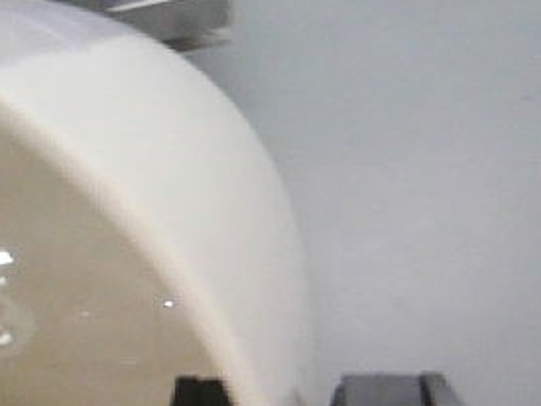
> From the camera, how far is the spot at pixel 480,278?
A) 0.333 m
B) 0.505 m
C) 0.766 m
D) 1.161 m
D
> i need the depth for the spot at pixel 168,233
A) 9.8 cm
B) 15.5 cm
A
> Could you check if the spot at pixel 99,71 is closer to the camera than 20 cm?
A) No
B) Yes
B
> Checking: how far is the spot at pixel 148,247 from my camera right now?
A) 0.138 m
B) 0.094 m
B
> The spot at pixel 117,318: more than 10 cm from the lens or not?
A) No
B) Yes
B
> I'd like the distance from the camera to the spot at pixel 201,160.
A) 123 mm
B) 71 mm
A
